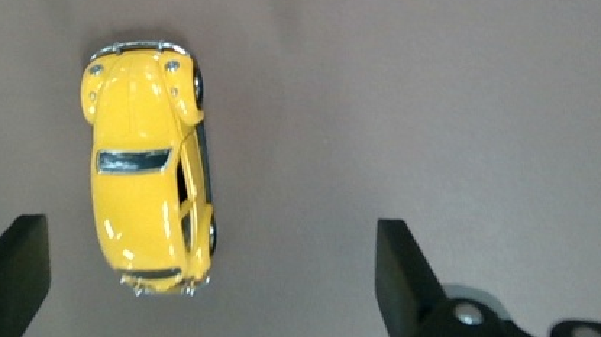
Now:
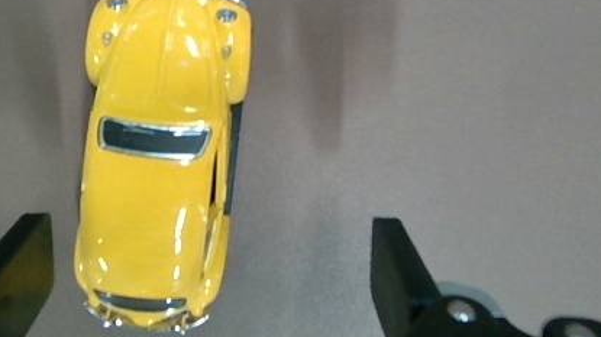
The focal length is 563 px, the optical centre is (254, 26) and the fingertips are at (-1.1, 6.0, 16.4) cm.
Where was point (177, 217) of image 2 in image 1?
[162, 212]
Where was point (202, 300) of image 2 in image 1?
[198, 267]
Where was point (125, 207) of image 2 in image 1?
[122, 210]
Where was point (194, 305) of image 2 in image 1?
[193, 271]
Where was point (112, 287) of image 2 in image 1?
[129, 265]
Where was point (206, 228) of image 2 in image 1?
[180, 217]
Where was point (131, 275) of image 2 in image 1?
[140, 256]
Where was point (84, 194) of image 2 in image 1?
[96, 205]
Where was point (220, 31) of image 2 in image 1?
[169, 77]
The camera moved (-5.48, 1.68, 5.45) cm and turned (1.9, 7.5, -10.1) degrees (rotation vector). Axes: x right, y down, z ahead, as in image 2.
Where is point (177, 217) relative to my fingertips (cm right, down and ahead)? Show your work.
In image 1: (162, 212)
Lens distortion: small
Without the rotation = (162, 212) rotated by (-1.9, -7.5, 10.1) degrees = (48, 213)
Parallax in x = 48 - 177 = -129 px
Pixels from centre = 48 - 254 = -206 px
Depth = (focal length * move right - pixels from centre * move ahead) / parallax = (563 * (-5.48) - (-206) * 5.45) / (-129) = (-3085.24 - (-1122.7)) / (-129) = -1962.54 / (-129) = 15.2 cm
Right of the camera = (x - centre x) * depth / focal length = (177 - 254) * 15.2 / 563 = -2.1 cm
Down from the camera = (y - centre y) * depth / focal length = (217 - 26) * 15.2 / 563 = 5.2 cm
Offset = (right, down, depth) - fingertips = (-2.1, 5.2, 15.2) - (-1.1, 6.0, 16.4) = (-1.0, -0.8, -1.2) cm
Between the fingers? yes
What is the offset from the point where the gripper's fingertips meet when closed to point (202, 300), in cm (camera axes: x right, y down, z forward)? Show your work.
In image 1: (198, 267)
Lens distortion: small
Without the rotation = (198, 267) rotated by (-1.9, -7.5, 10.1) degrees = (76, 275)
Parallax in x = 76 - 202 = -126 px
Pixels from centre = 76 - 254 = -178 px
Depth = (focal length * move right - pixels from centre * move ahead) / parallax = (563 * (-5.48) - (-178) * 5.45) / (-126) = (-3085.24 - (-970.1)) / (-126) = -2115.14 / (-126) = 16.8 cm
Right of the camera = (x - centre x) * depth / focal length = (202 - 254) * 16.8 / 563 = -1.6 cm
Down from the camera = (y - centre y) * depth / focal length = (300 - 26) * 16.8 / 563 = 8.2 cm
Offset = (right, down, depth) - fingertips = (-1.6, 8.2, 16.8) - (-1.1, 6.0, 16.4) = (-0.5, 2.2, 0.4) cm
Between the fingers? no
